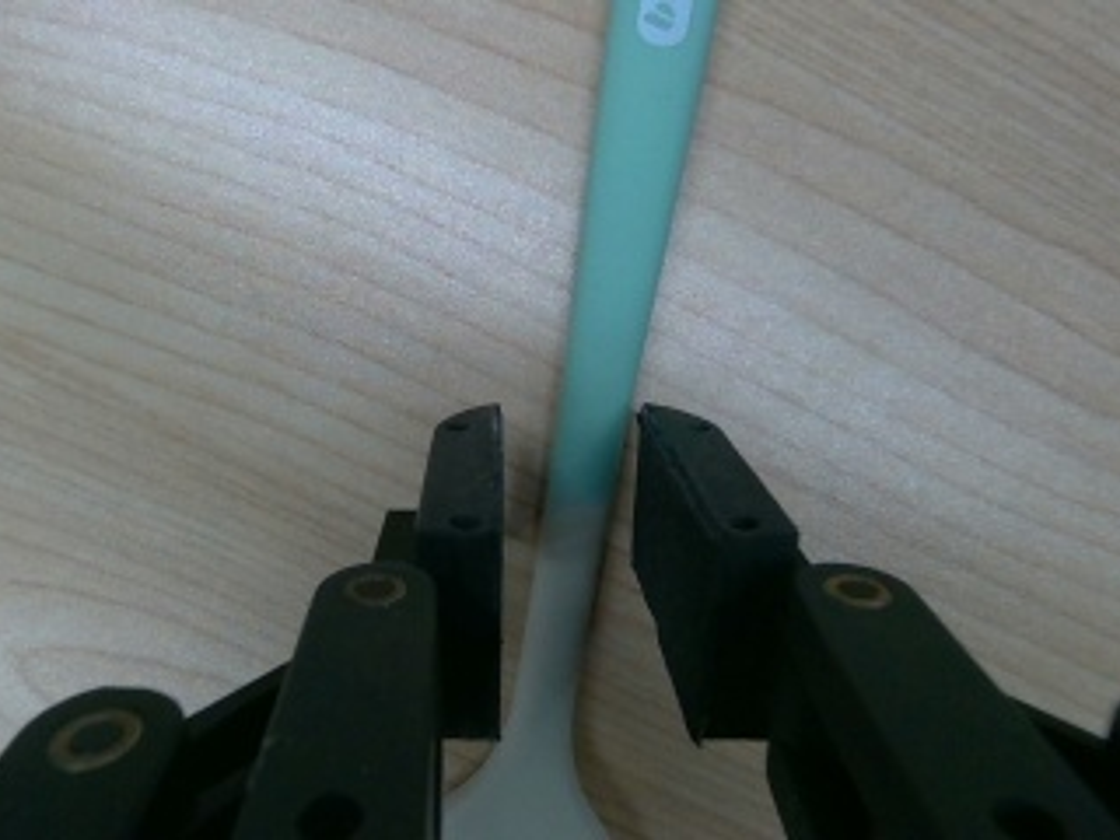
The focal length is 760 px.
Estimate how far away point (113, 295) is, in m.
0.117
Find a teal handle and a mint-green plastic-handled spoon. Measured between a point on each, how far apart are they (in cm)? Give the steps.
Teal handle: pixel (659, 40), depth ≈ 10.6 cm
Mint-green plastic-handled spoon: pixel (519, 799), depth ≈ 10.4 cm
Difference across the image ≈ 10.7 cm
Depth difference = 10.6 - 10.4 = 0.2 cm
Straight-line distance = √(difference across the image² + depth difference²) = √(10.7² + 0.2²) = 10.7 cm
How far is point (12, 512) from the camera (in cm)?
11.9
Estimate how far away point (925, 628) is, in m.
0.064
